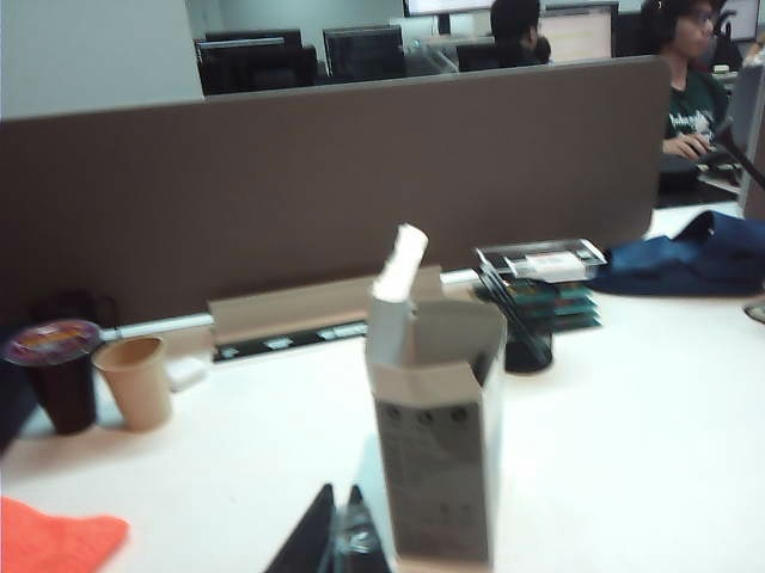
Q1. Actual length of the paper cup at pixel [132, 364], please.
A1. 10.5 centimetres.

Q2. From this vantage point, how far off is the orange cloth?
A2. 47.2 centimetres.

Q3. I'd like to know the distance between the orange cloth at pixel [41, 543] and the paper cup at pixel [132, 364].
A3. 21.6 centimetres.

